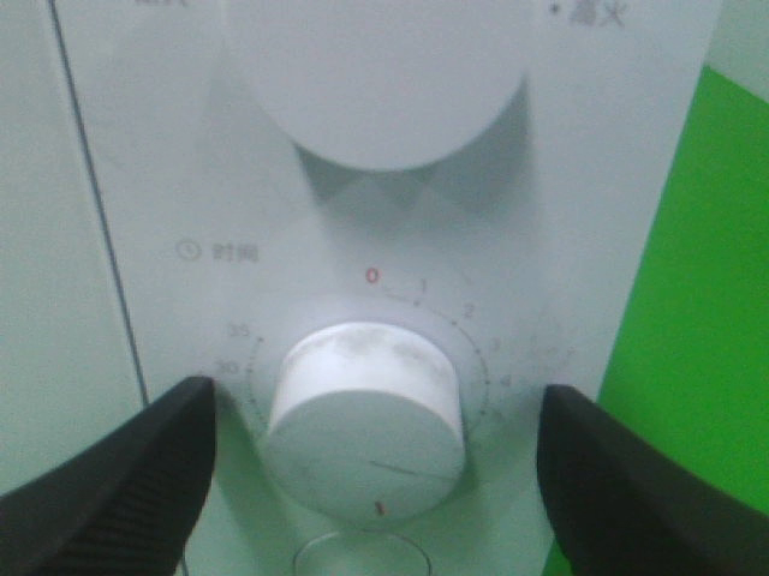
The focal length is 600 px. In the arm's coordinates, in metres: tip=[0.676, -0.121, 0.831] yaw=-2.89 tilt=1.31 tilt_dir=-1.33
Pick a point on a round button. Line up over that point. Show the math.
Round button: at (362, 558)
Going straight down, the gripper lands at: (386, 421)
Offset right in the picture ~ -0.003 m
Offset up in the picture ~ 0.001 m
Picture right, in the arm's axes = (cos(yaw), sin(yaw)) = (cos(-2.89), sin(-2.89)) = (-0.969, -0.249)
Picture up, in the arm's axes = (-sin(yaw), cos(yaw)) = (0.249, -0.969)
Move = offset right * picture right + offset up * picture up = -0.003 * (-0.969, -0.249) + 0.001 * (0.249, -0.969) = (0.003, 0.000) m
Goal = tip + move = (0.676, -0.121) + (0.003, 0.000) = (0.679, -0.121) m
Length of the move = sqrt(0.003**2 + 0.000**2) = 0.003 m
Already lined up (within 0.02 m)? 0.003 < 0.02, so yes
